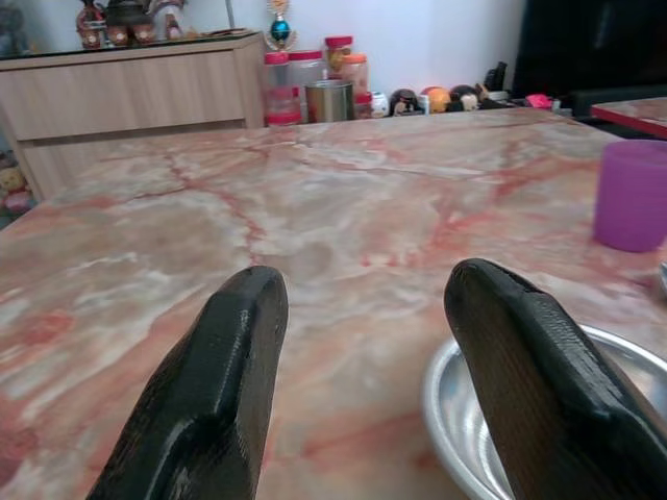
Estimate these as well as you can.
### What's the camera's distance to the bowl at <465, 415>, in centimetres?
21.4 cm

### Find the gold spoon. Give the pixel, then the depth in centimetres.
I can't answer that: there isn't a gold spoon in the photo.

